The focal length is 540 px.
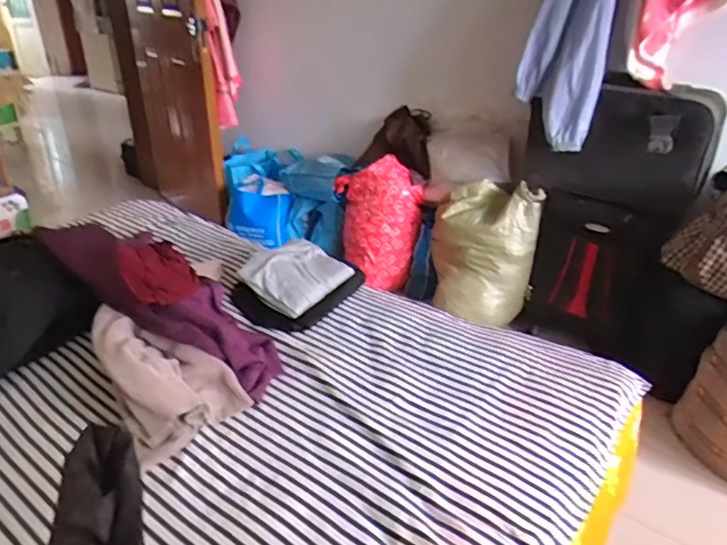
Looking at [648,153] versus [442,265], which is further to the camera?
[442,265]

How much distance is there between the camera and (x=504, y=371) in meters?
1.01

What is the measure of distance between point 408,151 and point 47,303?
1.27 metres

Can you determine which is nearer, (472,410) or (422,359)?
(472,410)

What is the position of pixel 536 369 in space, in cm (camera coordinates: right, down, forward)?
(32.0, 18.0, 100.6)

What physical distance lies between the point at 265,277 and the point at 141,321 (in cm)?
27.4

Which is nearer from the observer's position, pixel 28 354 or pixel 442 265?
pixel 28 354

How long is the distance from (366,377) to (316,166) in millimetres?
1318

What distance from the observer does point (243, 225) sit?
89.58 inches

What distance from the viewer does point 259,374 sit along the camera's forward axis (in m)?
0.98

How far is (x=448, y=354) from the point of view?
3.496ft

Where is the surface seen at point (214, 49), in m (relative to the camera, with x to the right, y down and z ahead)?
(-0.583, -0.876, 2.129)

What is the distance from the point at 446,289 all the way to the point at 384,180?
1.430 ft

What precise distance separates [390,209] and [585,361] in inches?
40.64

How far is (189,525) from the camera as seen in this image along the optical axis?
2.429 feet

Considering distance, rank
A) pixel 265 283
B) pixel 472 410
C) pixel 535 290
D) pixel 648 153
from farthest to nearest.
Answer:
1. pixel 535 290
2. pixel 648 153
3. pixel 265 283
4. pixel 472 410

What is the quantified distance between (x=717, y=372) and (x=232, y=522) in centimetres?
121.9

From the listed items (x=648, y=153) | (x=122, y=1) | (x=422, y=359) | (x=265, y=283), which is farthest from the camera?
(x=122, y=1)

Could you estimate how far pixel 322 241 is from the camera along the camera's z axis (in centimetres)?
222.3

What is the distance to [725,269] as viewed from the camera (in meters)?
1.37

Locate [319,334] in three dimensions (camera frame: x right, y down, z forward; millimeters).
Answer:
(-90, 127, 1121)

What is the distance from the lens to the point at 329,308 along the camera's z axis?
1.18m

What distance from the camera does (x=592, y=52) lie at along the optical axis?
135.6 centimetres
